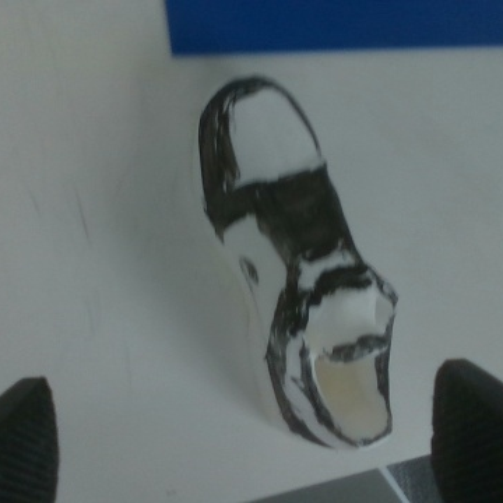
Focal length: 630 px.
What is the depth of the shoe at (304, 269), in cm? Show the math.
Real size ≈ 15.3 cm
Edges: (244, 79), (361, 446)
Size in the image = √((361 - 244)² + (446 - 79)²) = 385 px
Distance from the camera = focal length · real size / size in the image = 630 · 15.3 / 385 = 25.0 cm
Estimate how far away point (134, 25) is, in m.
0.275
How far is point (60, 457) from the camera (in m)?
0.264
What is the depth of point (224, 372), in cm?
28.3
